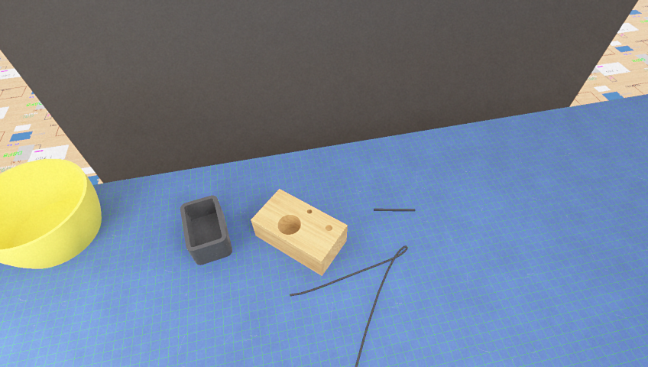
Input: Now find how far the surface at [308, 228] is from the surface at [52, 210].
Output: 513 mm
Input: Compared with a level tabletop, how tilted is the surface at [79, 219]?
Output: 86 degrees
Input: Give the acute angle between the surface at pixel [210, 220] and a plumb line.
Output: 90 degrees
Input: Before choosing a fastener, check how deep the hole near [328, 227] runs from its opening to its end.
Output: 7 mm
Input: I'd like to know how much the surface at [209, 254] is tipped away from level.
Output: 90 degrees
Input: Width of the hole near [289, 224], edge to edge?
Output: 40 mm
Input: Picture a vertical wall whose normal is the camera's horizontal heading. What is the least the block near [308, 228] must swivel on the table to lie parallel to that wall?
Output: 33 degrees
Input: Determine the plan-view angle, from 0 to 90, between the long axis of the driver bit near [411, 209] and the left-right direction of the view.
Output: 1 degree
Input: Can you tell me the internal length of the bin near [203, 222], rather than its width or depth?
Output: 90 mm
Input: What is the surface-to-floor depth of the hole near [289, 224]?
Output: 43 mm
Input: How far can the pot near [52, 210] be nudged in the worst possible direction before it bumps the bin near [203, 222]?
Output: 149 mm
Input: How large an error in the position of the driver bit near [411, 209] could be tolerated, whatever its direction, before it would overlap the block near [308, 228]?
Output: 85 mm
